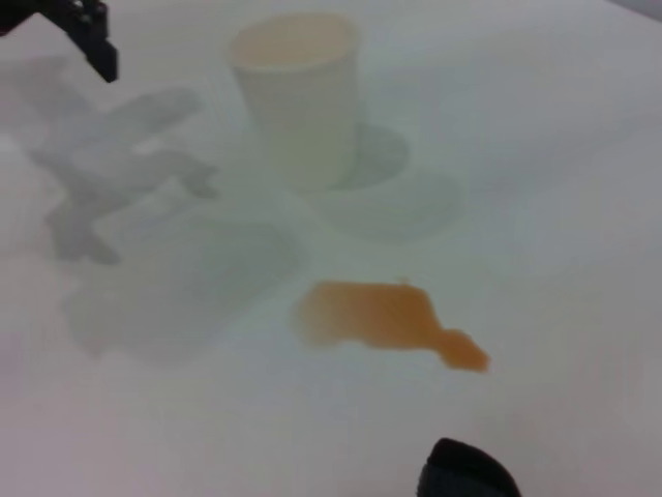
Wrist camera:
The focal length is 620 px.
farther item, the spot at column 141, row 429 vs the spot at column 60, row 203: The spot at column 60, row 203.
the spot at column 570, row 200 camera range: 13.9 in.
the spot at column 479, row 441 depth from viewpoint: 9.8 in.
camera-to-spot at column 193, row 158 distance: 16.5 in.
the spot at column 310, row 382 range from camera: 10.9 in.
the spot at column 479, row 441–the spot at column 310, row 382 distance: 3.0 in.
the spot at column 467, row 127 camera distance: 16.4 in.
